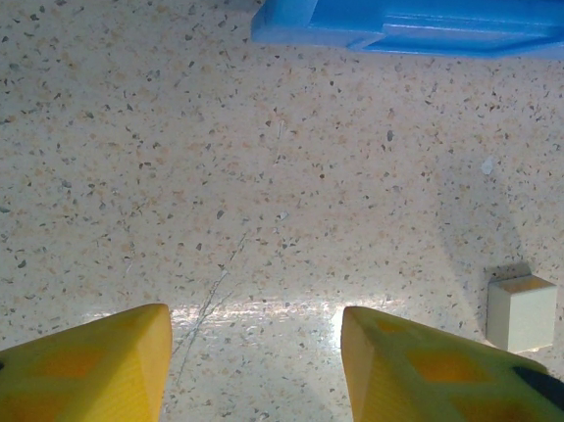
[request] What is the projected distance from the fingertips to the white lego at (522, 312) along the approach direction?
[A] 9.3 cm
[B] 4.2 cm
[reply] A
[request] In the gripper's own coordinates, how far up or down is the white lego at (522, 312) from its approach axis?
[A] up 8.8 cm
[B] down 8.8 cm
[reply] B
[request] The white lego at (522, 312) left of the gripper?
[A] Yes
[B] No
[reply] B
